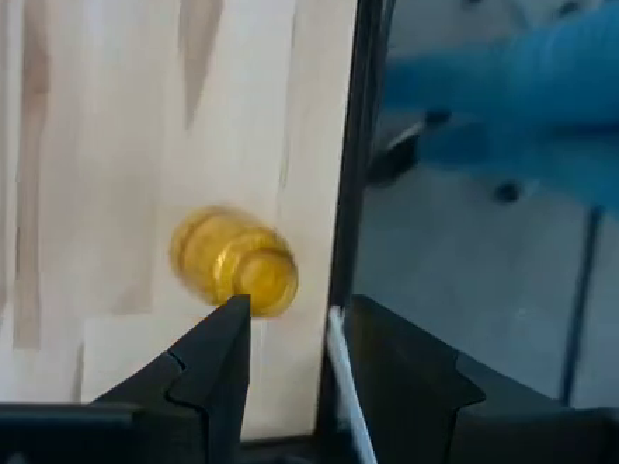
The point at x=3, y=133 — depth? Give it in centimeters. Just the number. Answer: 26.2
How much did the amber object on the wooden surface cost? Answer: The photo can't show what it cost, so I can't tell.
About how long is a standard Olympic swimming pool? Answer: A standard Olympic swimming pool is 50 metres long.
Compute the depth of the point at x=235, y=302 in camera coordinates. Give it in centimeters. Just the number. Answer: 9.9
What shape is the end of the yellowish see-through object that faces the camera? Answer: That end is round.
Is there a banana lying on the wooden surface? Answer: No, there is no banana on the wooden surface.
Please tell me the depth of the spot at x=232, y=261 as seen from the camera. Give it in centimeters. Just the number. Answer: 24.3
